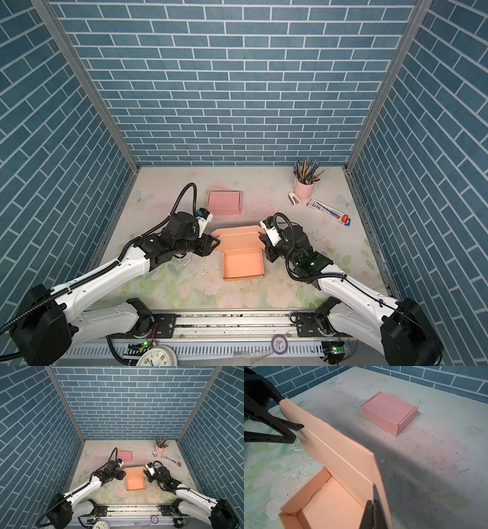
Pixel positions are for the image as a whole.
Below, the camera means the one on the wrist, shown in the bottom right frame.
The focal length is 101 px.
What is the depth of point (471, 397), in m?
0.406
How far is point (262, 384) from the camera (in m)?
0.154
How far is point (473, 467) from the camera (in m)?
0.240
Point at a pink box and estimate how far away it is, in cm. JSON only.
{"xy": [390, 412], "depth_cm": 31.0}
